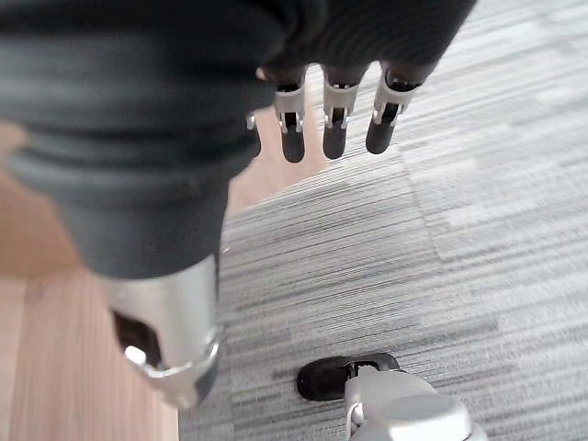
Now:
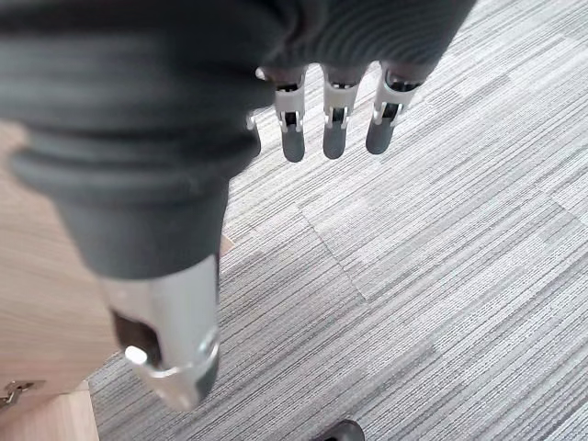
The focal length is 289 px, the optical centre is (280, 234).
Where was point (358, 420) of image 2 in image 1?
[398, 358]
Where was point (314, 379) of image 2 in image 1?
[366, 310]
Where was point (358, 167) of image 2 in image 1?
[482, 125]
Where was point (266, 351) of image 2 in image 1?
[326, 273]
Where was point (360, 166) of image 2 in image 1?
[484, 124]
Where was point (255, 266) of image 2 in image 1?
[338, 195]
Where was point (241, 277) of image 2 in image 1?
[321, 201]
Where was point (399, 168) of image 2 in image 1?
[528, 139]
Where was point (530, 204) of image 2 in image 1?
out of view
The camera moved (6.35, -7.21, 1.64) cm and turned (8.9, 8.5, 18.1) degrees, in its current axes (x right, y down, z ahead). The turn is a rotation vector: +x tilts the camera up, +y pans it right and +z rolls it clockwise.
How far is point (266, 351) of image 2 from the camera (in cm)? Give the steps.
In image 1: (326, 273)
Lens distortion: small
Corrected for the turn = (326, 273) rotated by (-8.9, -8.5, -18.1) degrees = (301, 308)
Parallax in y = 308 − 351 = -43 px
Pixels from centre = 308 − 234 = 74 px
Depth = (focal length × move down − pixels from centre × move ahead) ÷ parallax = (289 × (-7.21) − 74 × 1.64) ÷ (-43) = (-2083.69 − 121.36) ÷ (-43) = -2205.05 ÷ (-43) = 51.3 cm
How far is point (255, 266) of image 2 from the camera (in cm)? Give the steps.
In image 1: (338, 195)
Lens distortion: small
Corrected for the turn = (338, 195) rotated by (-8.9, -8.5, -18.1) degrees = (287, 231)
Parallax in y = 231 − 266 = -35 px
Pixels from centre = 231 − 234 = -3 px
Depth = (focal length × move down − pixels from centre × move ahead) ÷ parallax = (289 × (-7.21) − (-3) × 1.64) ÷ (-35) = (-2083.69 − (-4.92)) ÷ (-35) = -2078.77 ÷ (-35) = 59.4 cm
